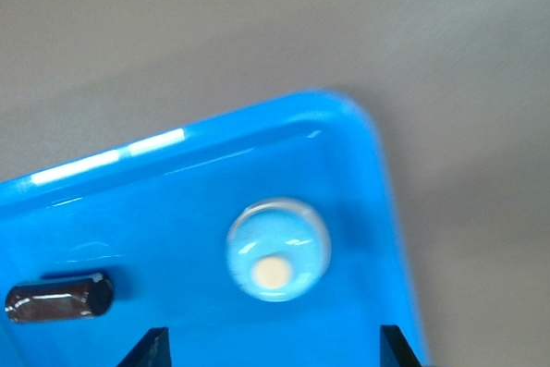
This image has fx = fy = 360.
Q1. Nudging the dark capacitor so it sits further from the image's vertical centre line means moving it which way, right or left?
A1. left

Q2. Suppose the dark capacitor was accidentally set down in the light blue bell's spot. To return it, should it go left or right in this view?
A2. left

